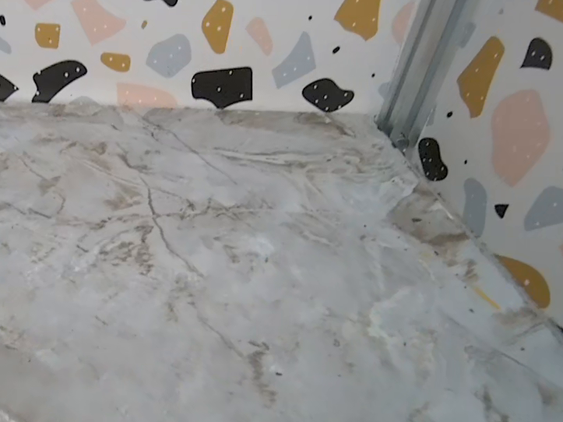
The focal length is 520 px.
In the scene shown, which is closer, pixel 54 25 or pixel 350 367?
pixel 350 367

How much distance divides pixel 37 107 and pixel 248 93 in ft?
0.64

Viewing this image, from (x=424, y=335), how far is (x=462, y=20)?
30.7 centimetres

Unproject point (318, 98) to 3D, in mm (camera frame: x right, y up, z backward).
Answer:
(26, 96, -537)

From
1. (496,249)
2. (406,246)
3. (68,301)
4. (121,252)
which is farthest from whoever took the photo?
(496,249)

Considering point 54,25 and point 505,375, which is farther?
point 54,25

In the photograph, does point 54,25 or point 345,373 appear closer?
point 345,373

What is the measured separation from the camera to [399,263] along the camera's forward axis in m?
0.34

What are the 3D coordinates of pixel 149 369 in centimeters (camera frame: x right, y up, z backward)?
(-5.9, -6.8, -22.8)

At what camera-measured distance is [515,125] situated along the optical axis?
0.46 m

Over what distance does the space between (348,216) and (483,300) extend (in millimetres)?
89

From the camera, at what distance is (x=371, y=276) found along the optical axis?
0.33 metres

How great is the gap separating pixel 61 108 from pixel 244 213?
182 millimetres

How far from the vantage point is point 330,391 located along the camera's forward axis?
0.821ft

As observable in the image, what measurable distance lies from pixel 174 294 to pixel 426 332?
13.1cm

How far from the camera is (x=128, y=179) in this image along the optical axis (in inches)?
13.64

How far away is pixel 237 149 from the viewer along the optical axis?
1.357 ft

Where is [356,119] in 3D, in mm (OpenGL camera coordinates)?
(56, 71, -503)

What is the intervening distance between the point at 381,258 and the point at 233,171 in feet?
0.38

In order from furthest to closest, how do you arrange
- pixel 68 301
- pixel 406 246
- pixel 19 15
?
pixel 19 15, pixel 406 246, pixel 68 301

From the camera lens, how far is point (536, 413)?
275 mm

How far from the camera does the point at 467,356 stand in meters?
0.29

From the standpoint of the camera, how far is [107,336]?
0.23 meters
